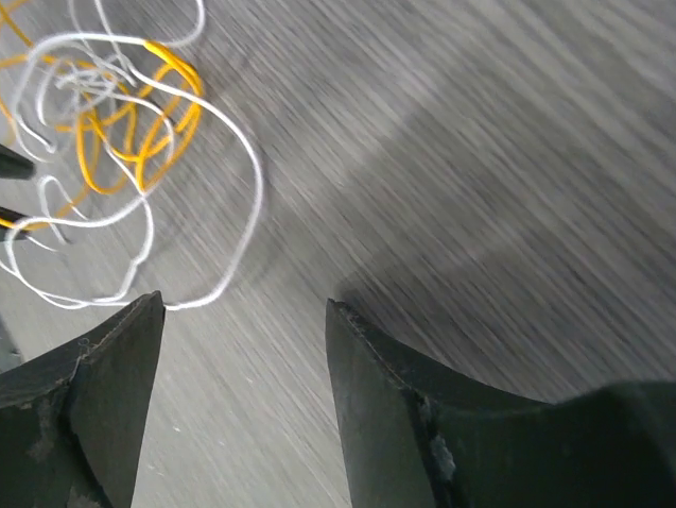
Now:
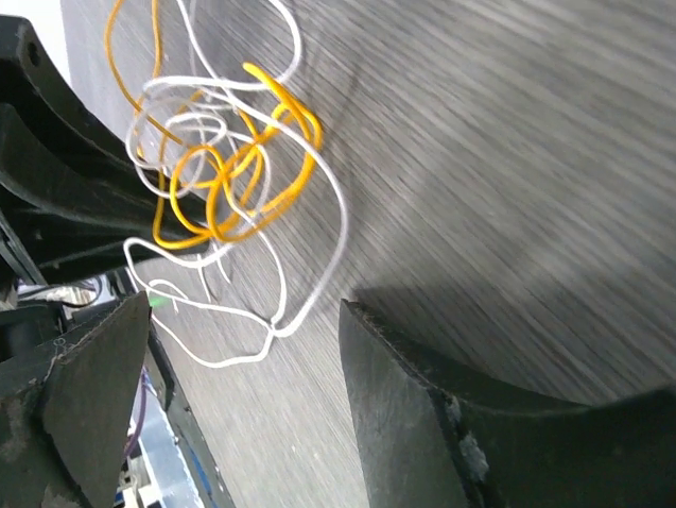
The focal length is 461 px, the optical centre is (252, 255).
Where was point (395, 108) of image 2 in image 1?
[277, 91]
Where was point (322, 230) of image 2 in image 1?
[197, 181]
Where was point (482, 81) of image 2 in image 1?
[345, 87]
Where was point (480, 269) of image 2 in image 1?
[326, 222]
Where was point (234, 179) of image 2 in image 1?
[106, 122]
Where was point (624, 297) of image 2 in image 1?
[412, 244]
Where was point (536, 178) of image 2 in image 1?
[372, 162]
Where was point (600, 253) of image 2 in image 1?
[402, 216]
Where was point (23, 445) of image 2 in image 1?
on the gripper
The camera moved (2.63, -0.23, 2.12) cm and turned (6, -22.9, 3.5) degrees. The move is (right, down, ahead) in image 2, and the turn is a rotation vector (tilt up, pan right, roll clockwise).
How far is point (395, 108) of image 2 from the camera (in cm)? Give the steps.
In image 1: (277, 91)
Lens distortion: small
Without the rotation = (277, 91) rotated by (-6, 22.9, -3.5) degrees = (463, 123)
Shift in x = 463 − 395 = 68 px
Pixels from centre = 463 − 252 = 211 px
Depth = (focal length × move right − pixels from centre × move ahead) / shift = (461 × 2.63 − 211 × 2.12) / 68 = (1212.43 − 447.32) / 68 = 765.11 / 68 = 11.3 cm
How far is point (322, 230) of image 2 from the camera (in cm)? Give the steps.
In image 1: (197, 181)
Lens distortion: small
Without the rotation = (197, 181) rotated by (-6, 22.9, -3.5) degrees = (382, 227)
Shift in x = 382 − 322 = 60 px
Pixels from centre = 382 − 252 = 130 px
Depth = (focal length × move right − pixels from centre × move ahead) / shift = (461 × 2.63 − 130 × 2.12) / 60 = (1212.43 − 275.6) / 60 = 936.83 / 60 = 15.6 cm
